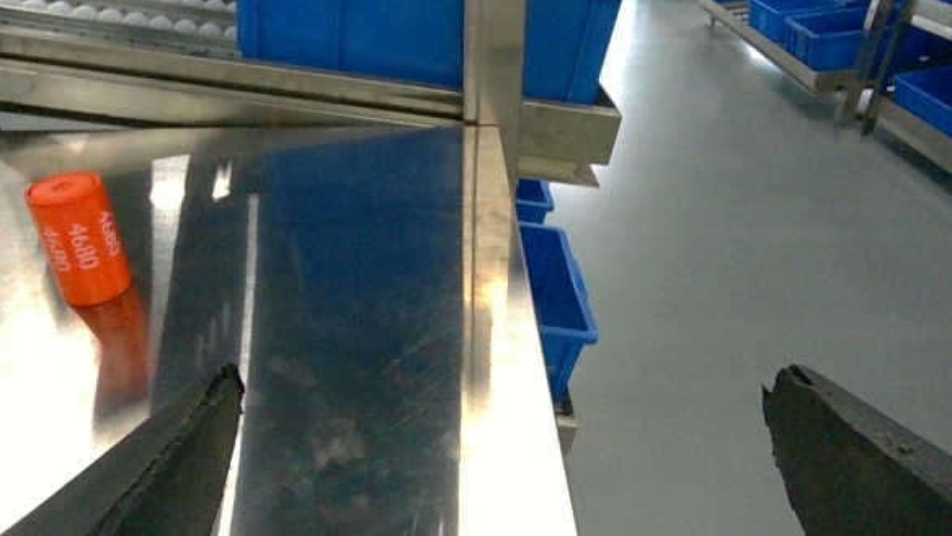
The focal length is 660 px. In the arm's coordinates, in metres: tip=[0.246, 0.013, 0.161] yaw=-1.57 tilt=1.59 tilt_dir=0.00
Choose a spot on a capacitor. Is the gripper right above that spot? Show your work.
Capacitor: pixel (79, 241)
Where the gripper would land: below the image
Offset right in the image ≈ -0.250 m
Offset up in the image ≈ 0.288 m
Image right, in the arm's axes = (cos(yaw), sin(yaw)) = (cos(-1.57), sin(-1.57)) = (0.001, -1.000)
Image up, in the arm's axes = (-sin(yaw), cos(yaw)) = (1.000, 0.001)
Move = offset right × image right + offset up × image up = -0.250 × (0.001, -1.000) + 0.288 × (1.000, 0.001) = (0.288, 0.250) m
Goal = tip + move = (0.246, 0.013) + (0.288, 0.250) = (0.534, 0.263) m
Distance to move = √(0.288² + 0.250²) = 0.381 m
Lined up (within 0.02 m)? 0.381 ≥ 0.02, so no
